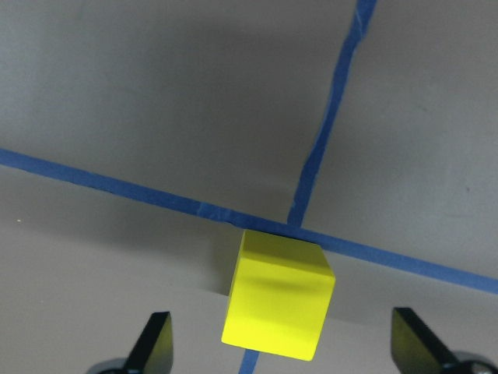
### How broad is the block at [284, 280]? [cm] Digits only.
5

